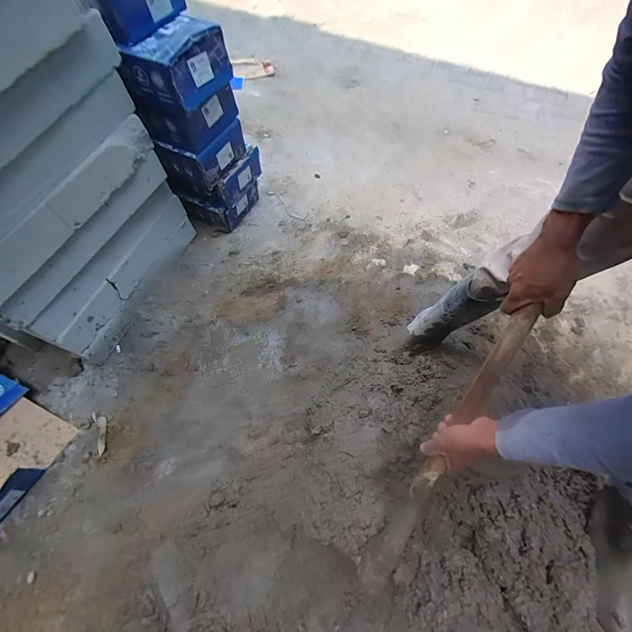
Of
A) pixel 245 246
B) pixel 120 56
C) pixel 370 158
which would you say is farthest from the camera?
pixel 370 158

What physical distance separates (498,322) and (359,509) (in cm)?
76.0

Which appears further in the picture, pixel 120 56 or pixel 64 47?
pixel 120 56

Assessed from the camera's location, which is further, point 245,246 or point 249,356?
point 245,246

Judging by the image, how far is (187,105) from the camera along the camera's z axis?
854 mm

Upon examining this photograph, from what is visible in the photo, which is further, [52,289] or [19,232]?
[52,289]

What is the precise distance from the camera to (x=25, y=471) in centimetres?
87.0

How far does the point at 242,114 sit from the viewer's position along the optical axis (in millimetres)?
1591

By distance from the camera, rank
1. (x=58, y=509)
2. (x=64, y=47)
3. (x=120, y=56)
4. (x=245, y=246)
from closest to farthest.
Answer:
(x=64, y=47) < (x=120, y=56) < (x=58, y=509) < (x=245, y=246)

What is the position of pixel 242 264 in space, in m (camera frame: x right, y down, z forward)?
(-0.275, -0.193, 1.231)

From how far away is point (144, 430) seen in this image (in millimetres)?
958

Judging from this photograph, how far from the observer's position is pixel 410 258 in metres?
1.210

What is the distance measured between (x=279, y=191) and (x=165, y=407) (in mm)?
953

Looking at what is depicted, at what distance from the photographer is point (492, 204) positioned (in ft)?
4.346

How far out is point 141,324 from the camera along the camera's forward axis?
1.127 m

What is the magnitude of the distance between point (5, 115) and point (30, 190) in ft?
0.471

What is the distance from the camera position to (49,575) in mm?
797

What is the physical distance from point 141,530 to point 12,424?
0.498 meters

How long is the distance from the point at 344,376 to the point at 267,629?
0.572 meters

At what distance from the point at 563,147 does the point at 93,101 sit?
182.9 centimetres

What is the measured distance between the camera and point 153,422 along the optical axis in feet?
3.163

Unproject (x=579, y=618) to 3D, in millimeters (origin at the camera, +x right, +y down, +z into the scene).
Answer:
(553, 633, 661)

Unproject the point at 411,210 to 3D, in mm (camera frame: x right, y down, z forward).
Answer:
(400, -439, 1336)
